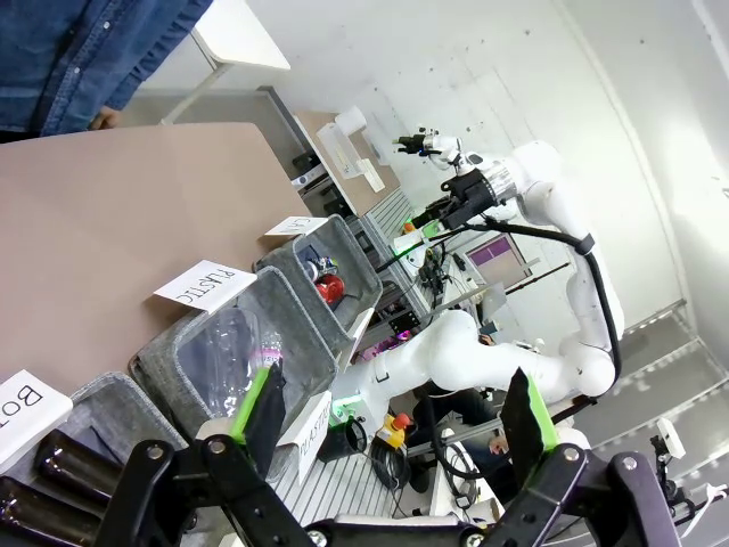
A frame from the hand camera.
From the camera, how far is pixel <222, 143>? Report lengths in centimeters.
87

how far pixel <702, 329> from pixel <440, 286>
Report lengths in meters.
2.63

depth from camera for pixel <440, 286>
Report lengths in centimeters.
239

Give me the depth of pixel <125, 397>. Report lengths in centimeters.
37

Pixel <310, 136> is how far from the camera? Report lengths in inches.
77

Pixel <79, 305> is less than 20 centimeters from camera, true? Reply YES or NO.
NO

